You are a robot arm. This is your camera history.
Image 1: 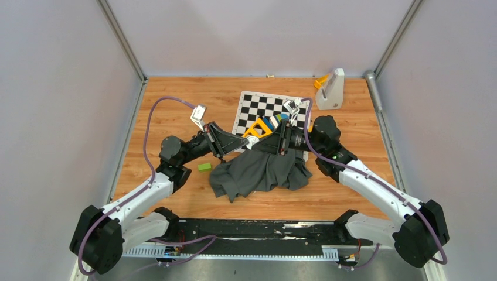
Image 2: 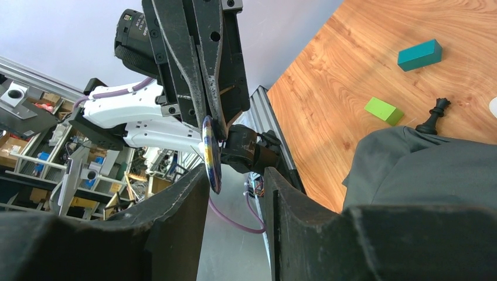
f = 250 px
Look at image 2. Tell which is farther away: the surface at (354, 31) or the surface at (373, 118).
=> The surface at (354, 31)
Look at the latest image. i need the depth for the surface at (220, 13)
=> 18.3 cm
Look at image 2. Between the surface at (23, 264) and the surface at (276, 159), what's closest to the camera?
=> The surface at (23, 264)
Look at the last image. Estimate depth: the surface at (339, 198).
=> 41.7 cm
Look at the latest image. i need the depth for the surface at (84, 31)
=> 61.3 cm
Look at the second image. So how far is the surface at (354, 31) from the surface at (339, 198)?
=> 36.5 cm
